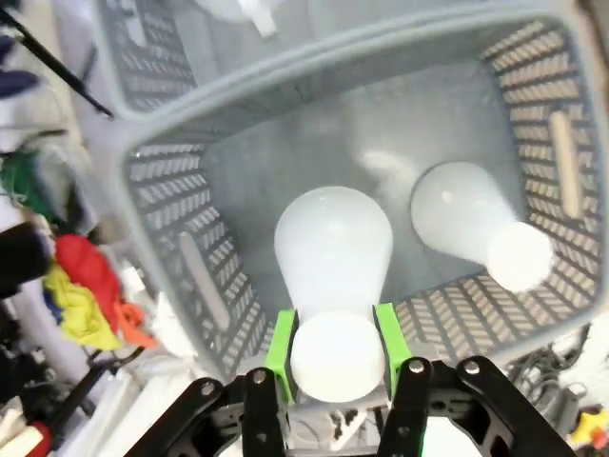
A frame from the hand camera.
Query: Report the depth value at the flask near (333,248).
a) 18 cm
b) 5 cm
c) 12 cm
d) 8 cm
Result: a)
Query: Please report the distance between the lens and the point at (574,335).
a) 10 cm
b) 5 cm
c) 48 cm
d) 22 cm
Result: c)
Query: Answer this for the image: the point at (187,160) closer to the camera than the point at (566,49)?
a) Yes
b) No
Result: b)
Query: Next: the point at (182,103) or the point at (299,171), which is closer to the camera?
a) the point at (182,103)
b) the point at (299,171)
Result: a)
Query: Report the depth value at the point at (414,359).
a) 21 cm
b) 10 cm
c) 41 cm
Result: b)
